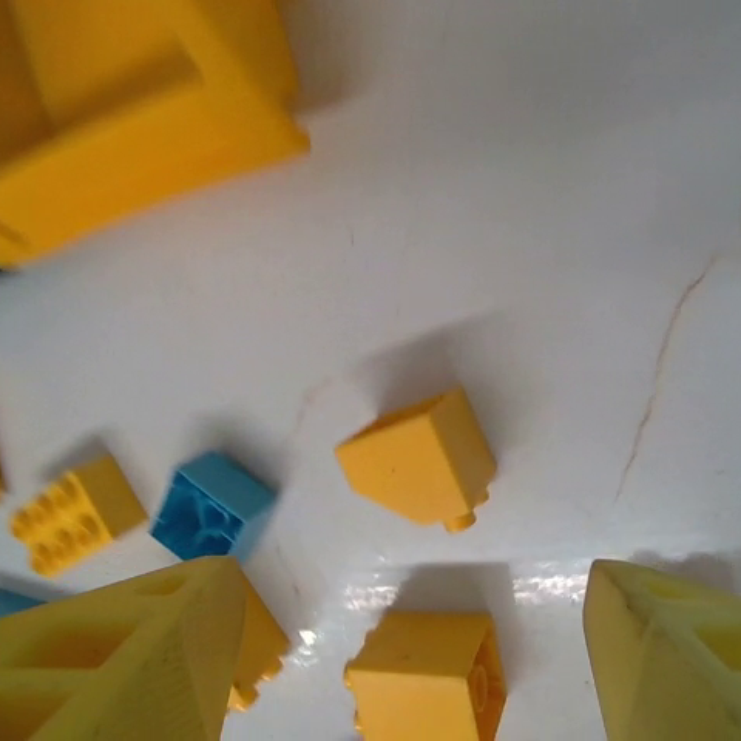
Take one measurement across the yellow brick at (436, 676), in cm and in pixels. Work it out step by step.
Actual size: about 5.2 cm
Endpoints: (345, 676), (504, 676)
Size in the image = 504 - 345 = 159 px
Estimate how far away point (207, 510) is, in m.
0.216
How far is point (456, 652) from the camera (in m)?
0.181
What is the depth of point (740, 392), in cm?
15.8
